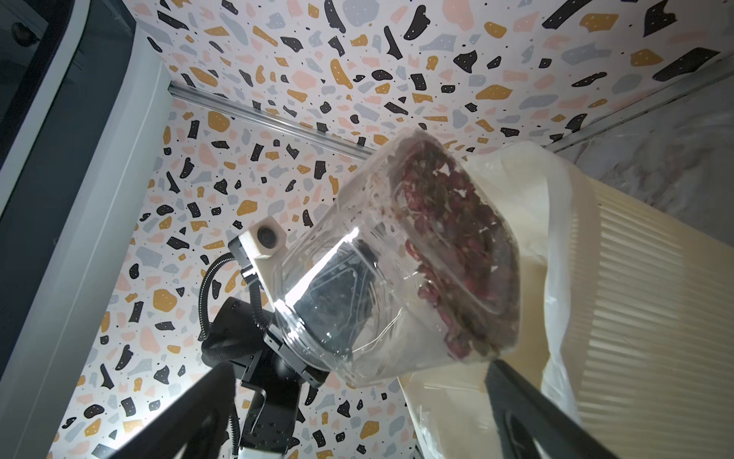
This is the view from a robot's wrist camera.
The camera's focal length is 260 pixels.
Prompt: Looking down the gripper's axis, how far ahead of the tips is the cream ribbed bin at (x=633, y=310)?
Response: 5.7 centimetres.

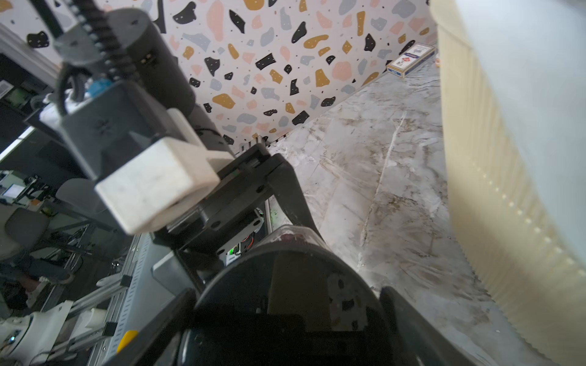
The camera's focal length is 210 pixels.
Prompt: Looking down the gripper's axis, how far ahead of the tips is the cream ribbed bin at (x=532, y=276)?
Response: 3.6 centimetres.

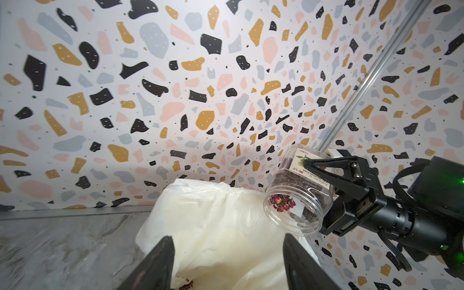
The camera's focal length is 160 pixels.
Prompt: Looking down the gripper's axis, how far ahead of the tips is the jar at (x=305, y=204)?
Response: 10.5 centimetres.

